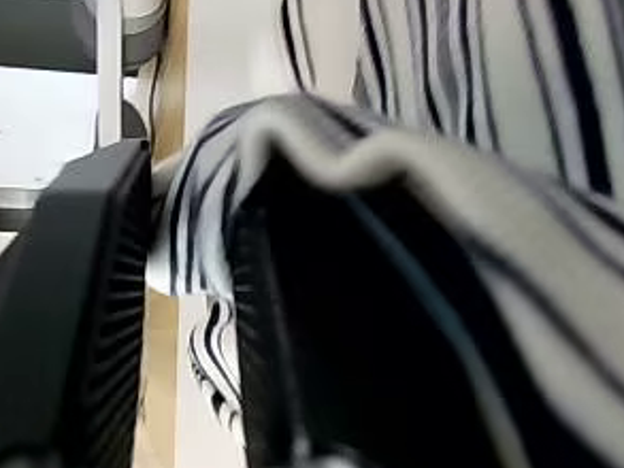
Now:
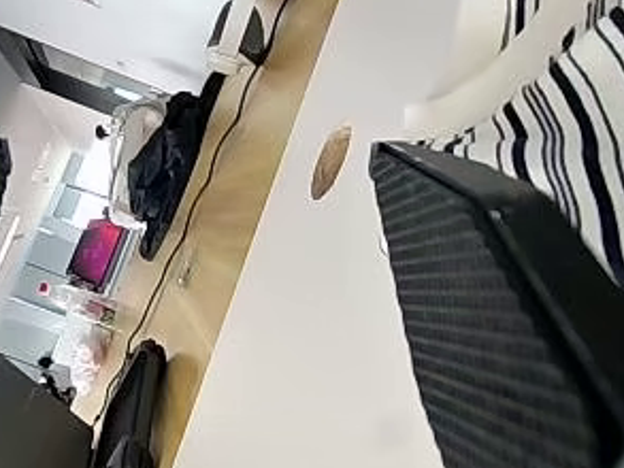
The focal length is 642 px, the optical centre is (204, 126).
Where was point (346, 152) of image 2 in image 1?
hidden
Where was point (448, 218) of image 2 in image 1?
on the gripper
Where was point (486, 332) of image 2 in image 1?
on the gripper
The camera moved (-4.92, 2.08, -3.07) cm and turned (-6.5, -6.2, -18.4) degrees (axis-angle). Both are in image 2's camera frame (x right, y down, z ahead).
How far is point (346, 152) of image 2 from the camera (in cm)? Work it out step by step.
Same point in image 1: hidden, so can't triangulate
Estimated depth ≈ 35.7 cm
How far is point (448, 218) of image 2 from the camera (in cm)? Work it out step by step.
Same point in image 1: it moves with the camera, so can't triangulate
Estimated depth ≈ 7.7 cm
